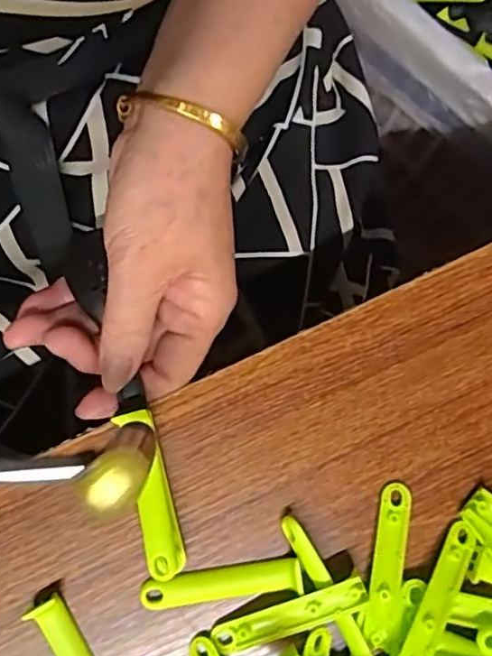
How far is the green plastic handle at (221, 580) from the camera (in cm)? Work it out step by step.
Edges: (140, 594), (301, 574)
True size ≈ 7.6 cm
Size in the image = √((301 − 140)² + (594 − 574)²) = 162 px
Focal length ≈ 610 px
Distance from the camera = focal length × true size / size in the image = 610 × 7.6 / 162 = 28.6 cm
